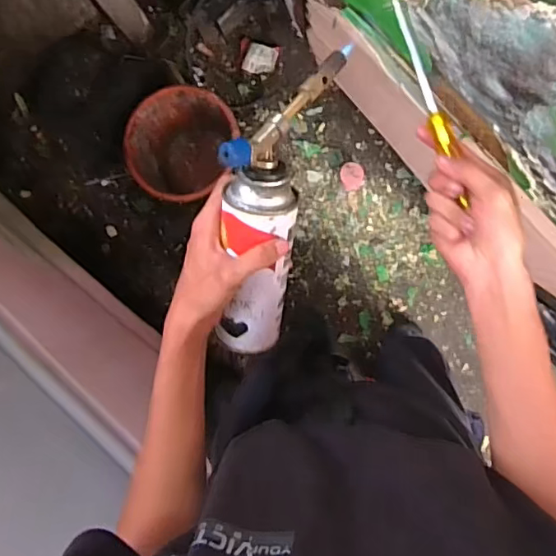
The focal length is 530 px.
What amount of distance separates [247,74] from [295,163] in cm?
27.9

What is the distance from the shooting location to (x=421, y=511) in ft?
1.144

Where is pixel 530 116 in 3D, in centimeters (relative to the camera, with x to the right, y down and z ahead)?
(22.8, -14.6, 47.8)

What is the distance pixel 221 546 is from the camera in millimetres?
311

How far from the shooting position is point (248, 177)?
433 millimetres

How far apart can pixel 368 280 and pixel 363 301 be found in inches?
2.23

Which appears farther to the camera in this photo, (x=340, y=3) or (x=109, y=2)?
(x=109, y=2)

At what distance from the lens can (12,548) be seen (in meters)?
0.474

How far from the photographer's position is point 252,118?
1456 mm

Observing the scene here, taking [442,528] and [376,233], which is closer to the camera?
[442,528]

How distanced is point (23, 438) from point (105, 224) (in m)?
0.974

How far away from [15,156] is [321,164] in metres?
0.835

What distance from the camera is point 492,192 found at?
0.436m

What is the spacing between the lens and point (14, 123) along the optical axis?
1.402 m

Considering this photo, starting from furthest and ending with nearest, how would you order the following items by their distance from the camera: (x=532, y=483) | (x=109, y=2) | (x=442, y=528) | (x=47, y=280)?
(x=109, y=2), (x=47, y=280), (x=532, y=483), (x=442, y=528)

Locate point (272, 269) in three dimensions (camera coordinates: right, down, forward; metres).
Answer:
(-0.005, -0.008, 0.468)

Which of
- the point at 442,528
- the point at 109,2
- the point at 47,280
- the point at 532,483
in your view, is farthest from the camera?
the point at 109,2

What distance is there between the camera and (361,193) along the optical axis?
1.424 meters

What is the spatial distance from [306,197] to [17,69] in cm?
80.0

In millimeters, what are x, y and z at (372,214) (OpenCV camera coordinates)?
(254, -172, 1423)

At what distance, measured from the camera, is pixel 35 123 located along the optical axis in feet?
4.663

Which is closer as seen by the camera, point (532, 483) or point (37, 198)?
point (532, 483)

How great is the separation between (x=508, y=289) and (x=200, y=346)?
0.274 m
